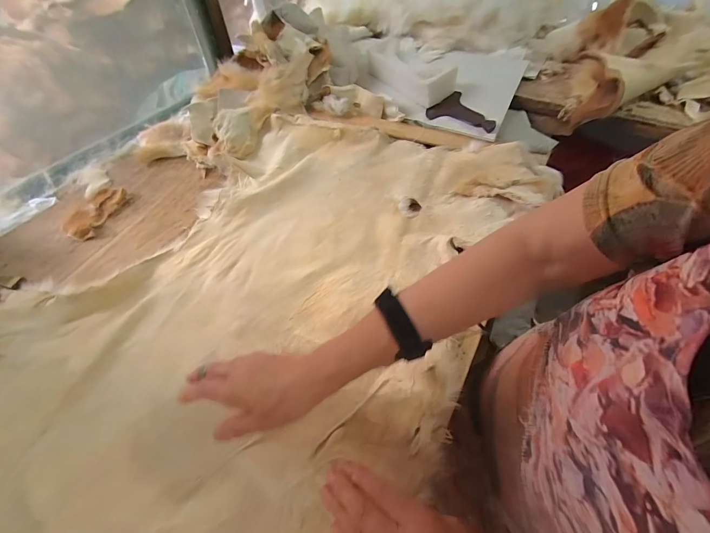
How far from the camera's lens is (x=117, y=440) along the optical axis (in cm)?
36.8

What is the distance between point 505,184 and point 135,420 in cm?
66.6

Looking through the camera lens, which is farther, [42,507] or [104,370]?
[104,370]

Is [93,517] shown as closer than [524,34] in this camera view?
Yes

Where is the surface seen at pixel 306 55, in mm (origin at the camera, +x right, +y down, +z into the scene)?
(-112, -482, 743)

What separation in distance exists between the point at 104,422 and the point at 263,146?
1.838 feet

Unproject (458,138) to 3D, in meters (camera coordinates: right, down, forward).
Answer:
(0.228, -0.283, 0.716)

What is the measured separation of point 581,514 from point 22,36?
8.208 feet

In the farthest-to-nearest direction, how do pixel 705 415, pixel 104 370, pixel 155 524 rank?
pixel 104 370 → pixel 155 524 → pixel 705 415

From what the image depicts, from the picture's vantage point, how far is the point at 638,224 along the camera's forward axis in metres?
0.200

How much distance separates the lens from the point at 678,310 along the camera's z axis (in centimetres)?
18.6

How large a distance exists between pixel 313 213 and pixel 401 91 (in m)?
0.431

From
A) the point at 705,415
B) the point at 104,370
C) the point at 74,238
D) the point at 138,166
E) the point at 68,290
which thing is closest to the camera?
the point at 705,415

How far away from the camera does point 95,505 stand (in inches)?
12.95

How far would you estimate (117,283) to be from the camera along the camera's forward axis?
479 millimetres

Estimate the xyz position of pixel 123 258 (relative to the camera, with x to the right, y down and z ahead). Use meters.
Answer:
(-0.380, -0.014, 0.535)

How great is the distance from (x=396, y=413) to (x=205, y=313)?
291 millimetres

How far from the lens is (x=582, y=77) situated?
74.9cm

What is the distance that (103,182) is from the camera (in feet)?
2.165

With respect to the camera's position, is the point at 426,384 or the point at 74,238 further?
the point at 74,238

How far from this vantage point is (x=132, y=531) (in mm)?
317

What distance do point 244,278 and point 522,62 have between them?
88.8 centimetres

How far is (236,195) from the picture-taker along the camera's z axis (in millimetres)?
599
